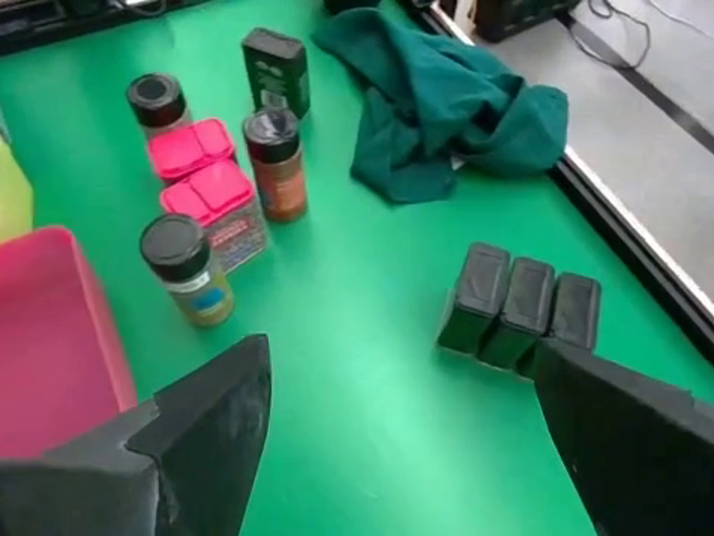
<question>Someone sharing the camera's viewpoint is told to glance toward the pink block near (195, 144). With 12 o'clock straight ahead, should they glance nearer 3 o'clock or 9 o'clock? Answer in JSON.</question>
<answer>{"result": "9 o'clock"}</answer>
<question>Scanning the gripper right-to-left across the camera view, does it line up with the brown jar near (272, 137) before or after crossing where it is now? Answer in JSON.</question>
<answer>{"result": "after"}</answer>
